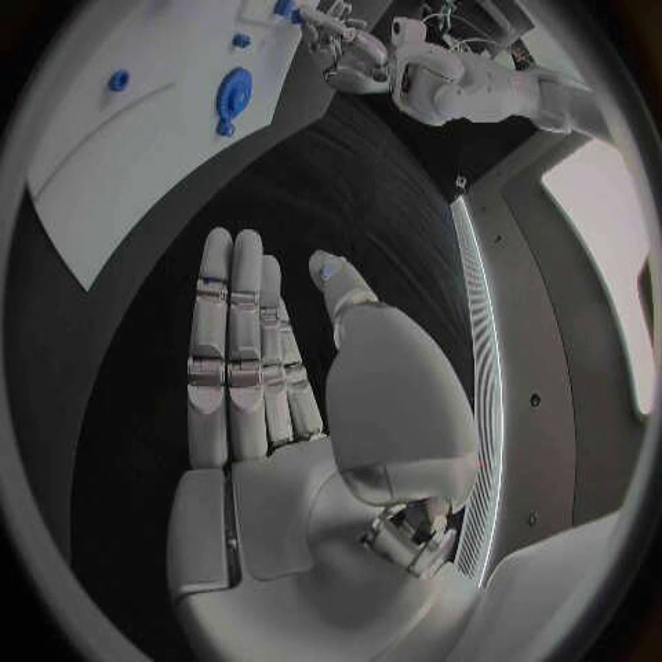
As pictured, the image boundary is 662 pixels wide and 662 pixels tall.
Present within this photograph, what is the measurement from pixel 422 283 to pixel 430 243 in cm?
41.6

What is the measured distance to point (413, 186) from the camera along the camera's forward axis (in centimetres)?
135.0

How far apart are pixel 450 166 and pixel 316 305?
2.410 metres

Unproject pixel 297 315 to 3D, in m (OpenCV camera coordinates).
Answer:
(-0.098, -0.043, 0.637)

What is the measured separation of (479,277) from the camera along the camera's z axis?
1508 millimetres

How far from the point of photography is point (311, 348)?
25.25 inches

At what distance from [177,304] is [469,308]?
6.985 ft

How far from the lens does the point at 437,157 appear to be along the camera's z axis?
1628 millimetres

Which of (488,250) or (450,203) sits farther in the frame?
(450,203)

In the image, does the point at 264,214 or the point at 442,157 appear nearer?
the point at 264,214

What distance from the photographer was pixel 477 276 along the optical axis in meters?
1.521

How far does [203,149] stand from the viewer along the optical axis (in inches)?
6.80

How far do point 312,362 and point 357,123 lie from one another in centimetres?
154.4

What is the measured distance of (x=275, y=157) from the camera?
2.293 feet

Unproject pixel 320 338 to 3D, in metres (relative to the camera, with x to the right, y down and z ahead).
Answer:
(-0.018, 0.023, 0.667)

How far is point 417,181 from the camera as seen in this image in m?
1.440

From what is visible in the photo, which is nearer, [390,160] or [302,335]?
[302,335]

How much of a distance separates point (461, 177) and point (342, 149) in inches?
75.31

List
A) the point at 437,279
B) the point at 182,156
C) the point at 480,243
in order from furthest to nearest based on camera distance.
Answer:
the point at 480,243
the point at 437,279
the point at 182,156

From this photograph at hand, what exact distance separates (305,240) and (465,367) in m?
1.442

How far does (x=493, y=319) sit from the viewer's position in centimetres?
133.0

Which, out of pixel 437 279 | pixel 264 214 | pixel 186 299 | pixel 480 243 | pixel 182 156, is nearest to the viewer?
pixel 182 156

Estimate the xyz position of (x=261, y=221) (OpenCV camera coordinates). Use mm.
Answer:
(-238, -324, 623)
